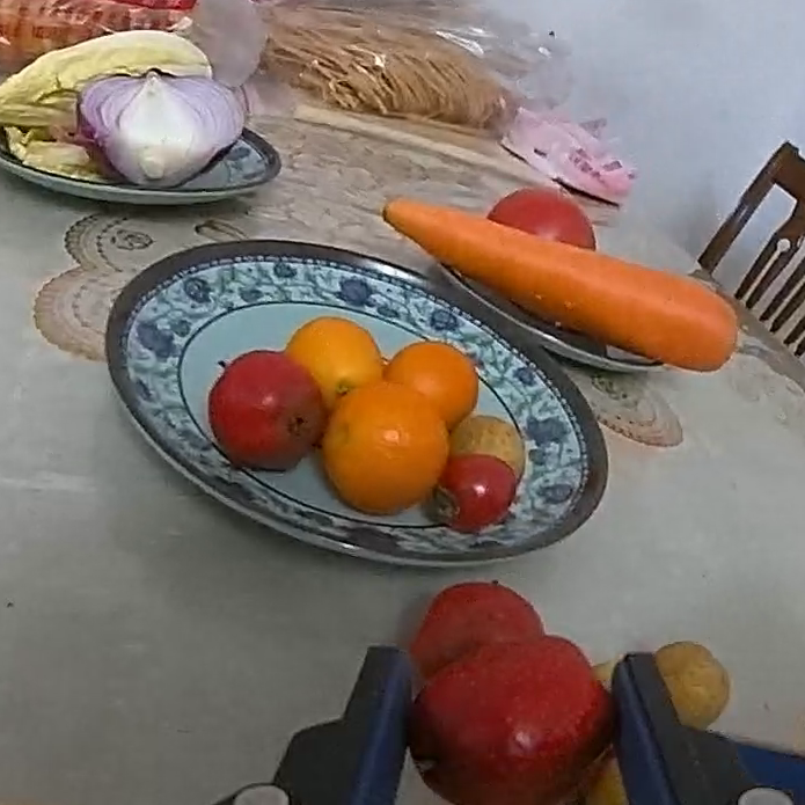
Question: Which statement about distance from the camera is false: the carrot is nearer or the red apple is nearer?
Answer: The carrot is nearer.

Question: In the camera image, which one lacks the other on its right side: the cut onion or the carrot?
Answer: The carrot.

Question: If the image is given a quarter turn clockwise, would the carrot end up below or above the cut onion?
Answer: Below.

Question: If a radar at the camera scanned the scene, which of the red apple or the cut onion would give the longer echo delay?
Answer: The cut onion.

